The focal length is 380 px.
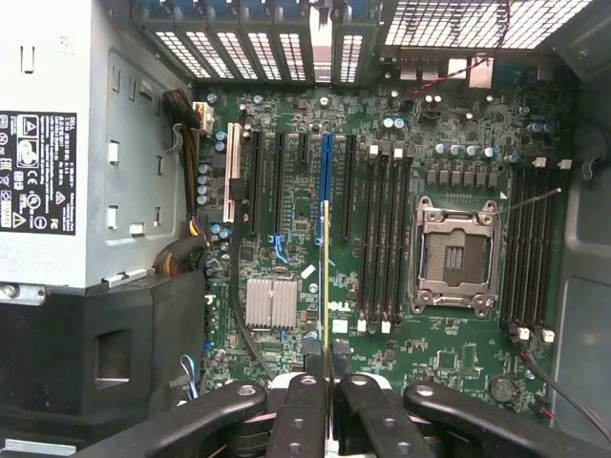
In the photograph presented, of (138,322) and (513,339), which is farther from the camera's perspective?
(513,339)

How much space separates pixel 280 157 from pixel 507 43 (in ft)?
0.637

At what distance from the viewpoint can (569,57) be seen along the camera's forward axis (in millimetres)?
264

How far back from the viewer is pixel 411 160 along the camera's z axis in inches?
12.45

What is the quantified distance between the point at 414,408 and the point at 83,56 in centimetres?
22.1

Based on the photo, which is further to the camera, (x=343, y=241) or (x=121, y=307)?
(x=343, y=241)

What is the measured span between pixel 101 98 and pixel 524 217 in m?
0.326

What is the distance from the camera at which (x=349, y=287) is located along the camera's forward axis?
0.335 metres

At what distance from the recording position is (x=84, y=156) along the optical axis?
0.197m

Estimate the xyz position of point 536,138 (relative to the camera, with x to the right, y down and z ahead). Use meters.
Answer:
(0.198, -0.081, 0.318)

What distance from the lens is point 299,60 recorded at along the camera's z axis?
10.86 inches

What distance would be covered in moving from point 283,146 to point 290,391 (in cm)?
25.7

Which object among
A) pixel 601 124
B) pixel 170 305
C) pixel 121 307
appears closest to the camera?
pixel 121 307

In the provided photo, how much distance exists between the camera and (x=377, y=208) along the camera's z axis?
0.327 m

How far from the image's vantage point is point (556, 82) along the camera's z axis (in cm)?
31.4

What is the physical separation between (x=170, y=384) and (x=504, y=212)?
29.6cm

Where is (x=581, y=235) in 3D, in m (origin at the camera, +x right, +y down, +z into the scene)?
(0.228, 0.001, 0.306)

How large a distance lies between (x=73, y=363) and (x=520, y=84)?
383 millimetres

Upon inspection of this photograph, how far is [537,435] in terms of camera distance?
0.081 m

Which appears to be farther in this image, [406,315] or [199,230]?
[406,315]

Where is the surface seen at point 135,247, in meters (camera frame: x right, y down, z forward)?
(-0.114, 0.009, 0.252)

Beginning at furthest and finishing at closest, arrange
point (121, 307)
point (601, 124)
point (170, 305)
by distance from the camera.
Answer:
point (601, 124)
point (170, 305)
point (121, 307)

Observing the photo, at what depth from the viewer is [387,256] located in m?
0.328
